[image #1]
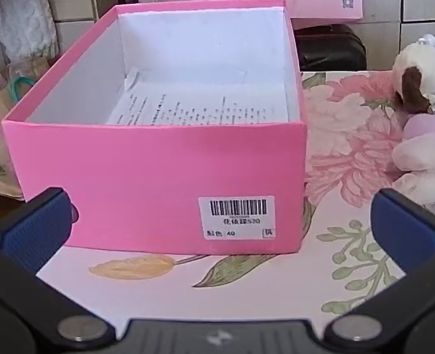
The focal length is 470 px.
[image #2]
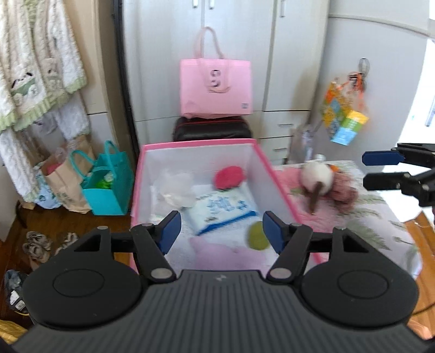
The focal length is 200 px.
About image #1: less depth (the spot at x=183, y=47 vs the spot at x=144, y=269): The spot at x=144, y=269.
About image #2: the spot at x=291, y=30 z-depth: 32.4 inches.
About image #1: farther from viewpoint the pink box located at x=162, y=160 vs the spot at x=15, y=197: The spot at x=15, y=197.
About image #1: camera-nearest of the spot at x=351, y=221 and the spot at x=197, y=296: The spot at x=197, y=296.
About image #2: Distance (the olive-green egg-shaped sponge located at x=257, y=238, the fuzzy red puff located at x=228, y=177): 4.9 inches.
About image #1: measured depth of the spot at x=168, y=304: 12.0 inches.
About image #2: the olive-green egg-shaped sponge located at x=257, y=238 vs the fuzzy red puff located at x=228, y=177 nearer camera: The olive-green egg-shaped sponge.
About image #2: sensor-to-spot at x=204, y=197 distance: 14.8 inches.
